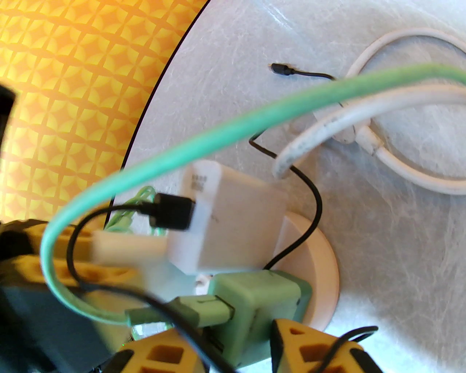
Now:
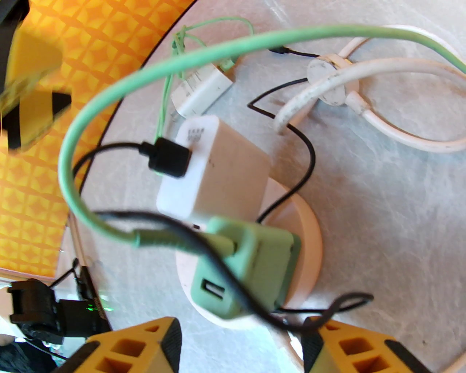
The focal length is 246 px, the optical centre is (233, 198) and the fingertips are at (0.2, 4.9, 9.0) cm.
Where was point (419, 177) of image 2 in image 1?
[439, 233]
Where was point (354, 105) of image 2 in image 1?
[365, 144]
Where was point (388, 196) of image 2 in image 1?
[404, 257]
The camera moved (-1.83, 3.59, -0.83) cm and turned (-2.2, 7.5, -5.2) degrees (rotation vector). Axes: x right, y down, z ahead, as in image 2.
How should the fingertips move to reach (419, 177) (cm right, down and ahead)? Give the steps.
In image 1: (439, 233)
Lens distortion: too large to triangulate
Depth by eye: about 11.3 cm
Right of the camera: about 11.2 cm
Down from the camera: about -1.2 cm
From the fingertips = (right, down, depth) - fingertips = (11.2, -1.2, 11.3) - (0.2, 4.9, 9.0) = (11.0, -6.1, 2.3) cm
Between the fingers? no
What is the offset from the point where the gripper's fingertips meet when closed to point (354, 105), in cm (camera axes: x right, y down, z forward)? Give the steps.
In image 1: (365, 144)
Lens distortion: too large to triangulate
Depth by eye: about 13.7 cm
Right of the camera: about 7.9 cm
Down from the camera: about -6.1 cm
From the fingertips = (right, down, depth) - fingertips = (7.9, -6.1, 13.7) - (0.2, 4.9, 9.0) = (7.7, -11.0, 4.7) cm
Between the fingers? no
